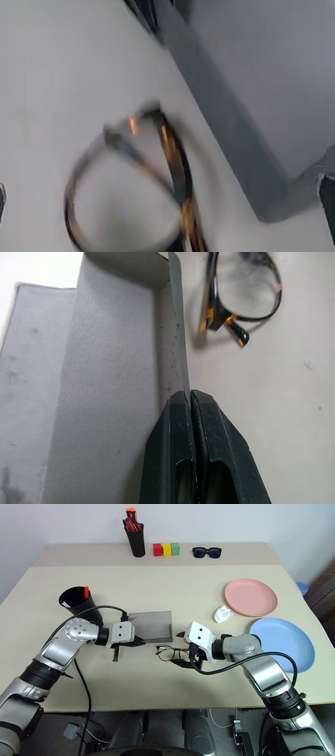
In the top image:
[request] the depth at pixel [190, 227], in mm? Answer in JSON.
[reply] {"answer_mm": 154}
[request] Estimate the true distance between pixel [190, 227] and pixel [244, 144]. In mm, please. Answer in JSON.
[reply] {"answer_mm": 35}
[request] How far is it from pixel [49, 134] over to pixel [19, 139], in mm? Answer in JSON.
[reply] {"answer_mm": 11}
[request] Estimate the distance from the camera to pixel [49, 134]. In mm, please. Answer in JSON.
[reply] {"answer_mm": 167}
[request] distance from camera to pixel [211, 224], in mm? Answer in JSON.
[reply] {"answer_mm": 155}
[request] How far from the camera would you say pixel [244, 144] is, in mm? Answer in JSON.
[reply] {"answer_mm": 163}
